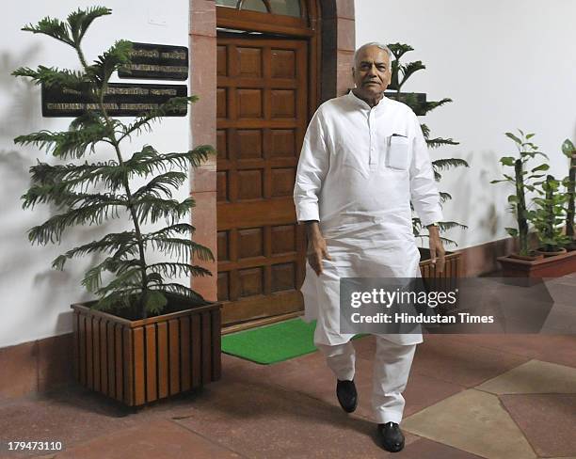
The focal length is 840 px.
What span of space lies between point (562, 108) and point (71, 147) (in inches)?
236

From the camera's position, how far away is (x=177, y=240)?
4004 millimetres

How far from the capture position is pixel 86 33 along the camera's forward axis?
4.20m

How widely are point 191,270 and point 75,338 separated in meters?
0.68

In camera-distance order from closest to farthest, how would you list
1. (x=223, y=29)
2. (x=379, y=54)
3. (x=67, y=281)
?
1. (x=379, y=54)
2. (x=67, y=281)
3. (x=223, y=29)

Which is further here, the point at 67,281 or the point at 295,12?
the point at 295,12

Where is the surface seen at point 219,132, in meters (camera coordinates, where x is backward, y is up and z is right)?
(-5.21, 0.61, -0.43)

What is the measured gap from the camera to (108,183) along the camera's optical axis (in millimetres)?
4312

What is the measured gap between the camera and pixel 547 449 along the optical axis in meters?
3.52

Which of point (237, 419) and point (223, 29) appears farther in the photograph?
point (223, 29)

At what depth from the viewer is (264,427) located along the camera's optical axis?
3.76 meters

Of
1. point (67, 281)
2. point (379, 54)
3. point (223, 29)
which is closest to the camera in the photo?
point (379, 54)

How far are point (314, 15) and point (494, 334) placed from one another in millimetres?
2434

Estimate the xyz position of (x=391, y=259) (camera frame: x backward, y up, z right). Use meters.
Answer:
(-3.58, -0.13, 0.44)

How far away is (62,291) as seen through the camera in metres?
4.23

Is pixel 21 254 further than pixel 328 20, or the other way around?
pixel 328 20

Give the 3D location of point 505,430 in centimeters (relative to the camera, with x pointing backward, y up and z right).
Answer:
(-372, -89, 97)

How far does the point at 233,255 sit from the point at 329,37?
163 centimetres

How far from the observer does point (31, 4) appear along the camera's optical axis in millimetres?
3967

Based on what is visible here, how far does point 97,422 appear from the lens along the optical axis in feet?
12.6

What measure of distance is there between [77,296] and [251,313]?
1500 millimetres

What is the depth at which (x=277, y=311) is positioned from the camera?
5.69m

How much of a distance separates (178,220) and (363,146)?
4.79ft
